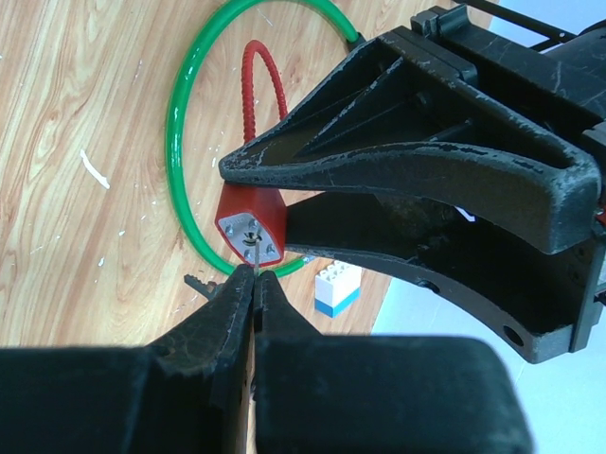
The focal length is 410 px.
(1) Give me the depth of the point at [342, 40].
A) 43.7 centimetres
B) 20.1 centimetres
Solution: A)
(2) Of the two, the point at [429, 235] and the point at [599, 389], which is closest to the camera?
A) the point at [599, 389]
B) the point at [429, 235]
Solution: B)
(3) Based on this photo, what's the distance between the point at [429, 235] and the point at [377, 18]?
A) 148.7 centimetres
B) 77.7 centimetres
C) 40.6 centimetres
Solution: C)
(4) Compare the depth of the point at [95, 385] and the point at [377, 18]. Which is farther?
A) the point at [95, 385]
B) the point at [377, 18]
Solution: B)
(5) what depth is the point at [284, 20] at
A) 6.5 centimetres
B) 20.6 centimetres
C) 36.6 centimetres
D) 11.6 centimetres
Solution: C)
(6) Range to the point at [151, 291]?
A) 5.9 centimetres
B) 19.2 centimetres
C) 10.7 centimetres
D) 34.4 centimetres
Solution: D)
